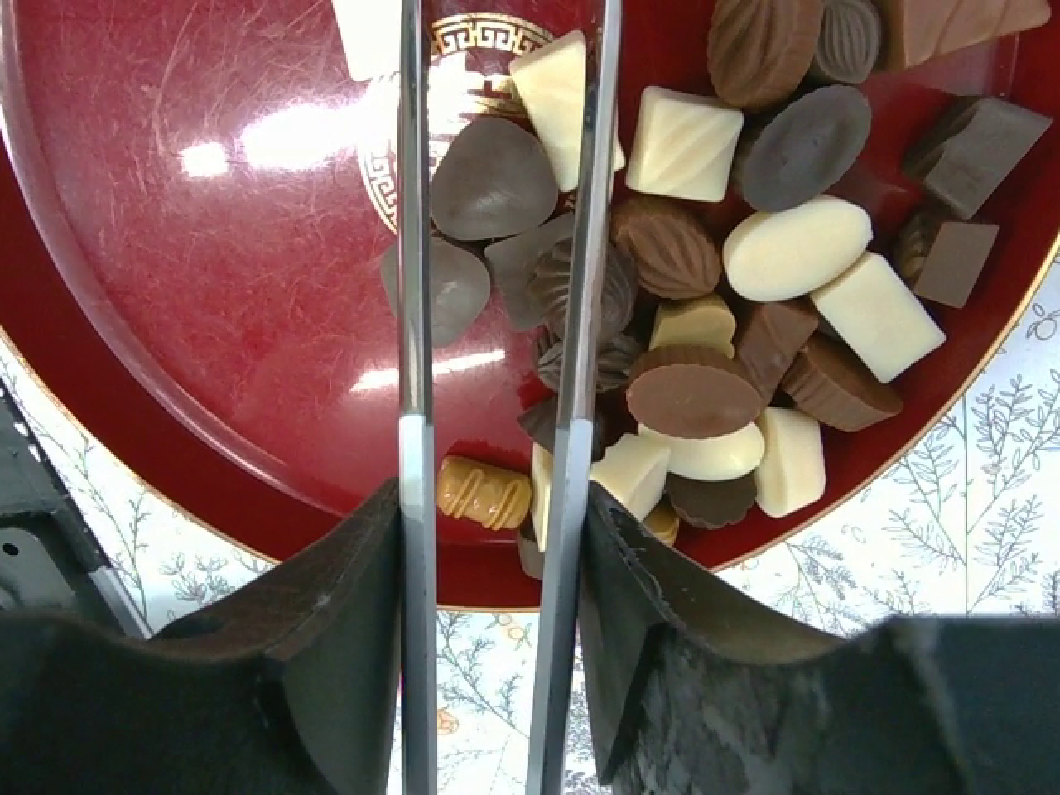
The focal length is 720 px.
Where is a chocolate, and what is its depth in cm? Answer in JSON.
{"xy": [984, 133], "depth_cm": 17.0}
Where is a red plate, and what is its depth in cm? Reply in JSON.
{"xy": [184, 290], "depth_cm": 22.7}
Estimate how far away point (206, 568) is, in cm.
28.8
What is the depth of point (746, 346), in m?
0.208
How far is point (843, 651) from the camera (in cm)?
3.9
